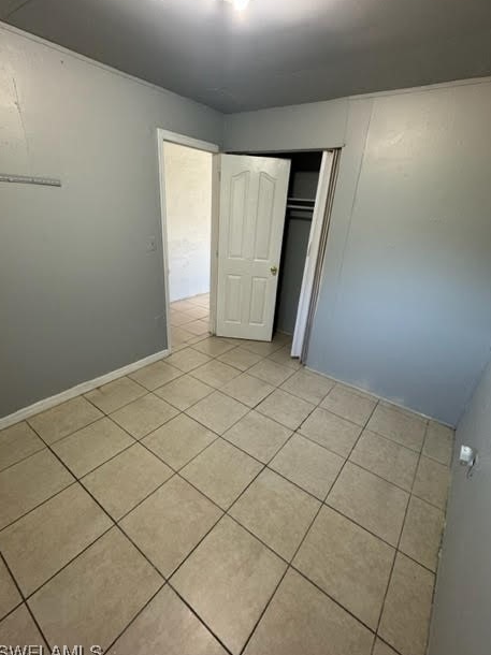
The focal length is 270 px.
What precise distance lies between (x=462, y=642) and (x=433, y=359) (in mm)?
1755

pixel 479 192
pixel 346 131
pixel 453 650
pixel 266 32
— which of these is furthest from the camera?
pixel 346 131

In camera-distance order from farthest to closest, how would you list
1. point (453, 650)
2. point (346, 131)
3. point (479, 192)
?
1. point (346, 131)
2. point (479, 192)
3. point (453, 650)

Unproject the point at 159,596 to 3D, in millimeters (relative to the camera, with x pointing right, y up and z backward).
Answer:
(-352, -1103, -1128)

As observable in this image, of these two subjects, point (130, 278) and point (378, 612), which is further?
point (130, 278)

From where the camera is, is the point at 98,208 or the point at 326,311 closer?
the point at 98,208

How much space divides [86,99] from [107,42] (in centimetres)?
37

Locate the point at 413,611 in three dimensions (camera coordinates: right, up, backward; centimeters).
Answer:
(70, -118, -113)

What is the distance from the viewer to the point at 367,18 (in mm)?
1251

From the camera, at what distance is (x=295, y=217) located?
127 inches

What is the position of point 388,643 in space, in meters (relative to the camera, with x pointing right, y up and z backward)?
(0.55, -1.21, -1.04)

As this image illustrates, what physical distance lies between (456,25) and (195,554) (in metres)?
2.71

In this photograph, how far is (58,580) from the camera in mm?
1161

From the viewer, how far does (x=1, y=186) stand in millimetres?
1618

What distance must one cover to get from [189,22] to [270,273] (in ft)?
6.69

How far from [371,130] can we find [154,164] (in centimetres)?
172

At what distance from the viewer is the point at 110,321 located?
2360 mm

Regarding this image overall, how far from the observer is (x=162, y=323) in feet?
9.27

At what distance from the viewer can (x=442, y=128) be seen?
1.81 m

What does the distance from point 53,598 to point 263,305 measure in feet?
8.97

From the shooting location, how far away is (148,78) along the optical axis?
202cm

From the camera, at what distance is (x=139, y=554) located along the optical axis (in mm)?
1260

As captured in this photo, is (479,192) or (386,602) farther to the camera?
(479,192)
